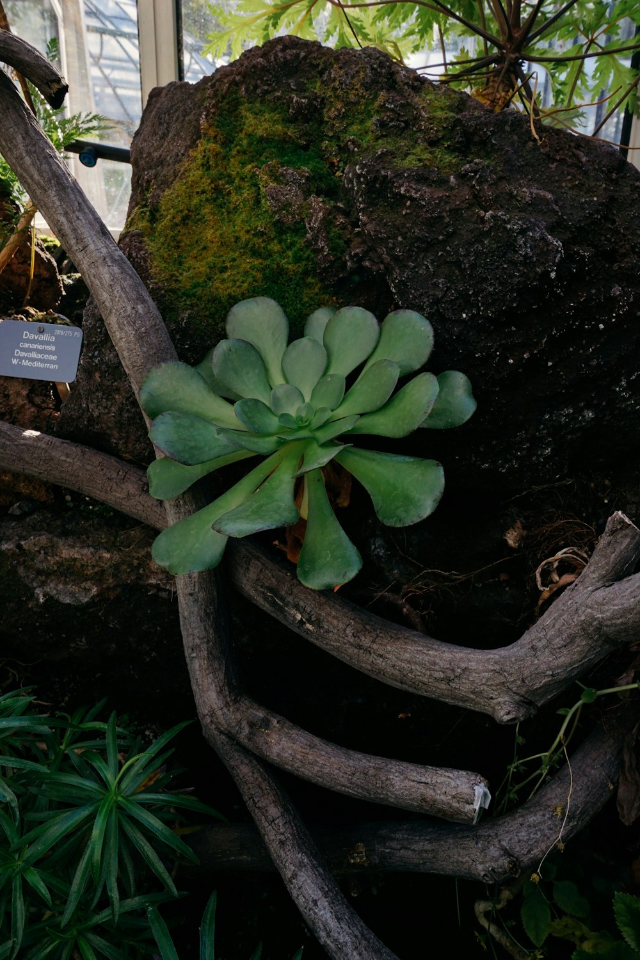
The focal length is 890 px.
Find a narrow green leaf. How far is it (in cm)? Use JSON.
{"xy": [324, 543], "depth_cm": 73.2}
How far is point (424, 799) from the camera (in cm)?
71.1
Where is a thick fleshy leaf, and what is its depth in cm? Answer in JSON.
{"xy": [199, 529], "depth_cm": 76.4}
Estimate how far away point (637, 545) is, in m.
0.684
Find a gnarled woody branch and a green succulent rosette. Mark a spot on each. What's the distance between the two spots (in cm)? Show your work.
Gnarled woody branch: at (443, 839), depth: about 76.1 cm
Green succulent rosette: at (299, 429), depth: about 76.6 cm
Difference across the image: about 37.2 cm
Depth difference = 76.6 - 76.1 = 0.5 cm
Total distance = sqrt(difference across the image^2 + depth difference^2) = sqrt(37.2^2 + 0.5^2) = 37.2 cm
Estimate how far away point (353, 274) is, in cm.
86.1
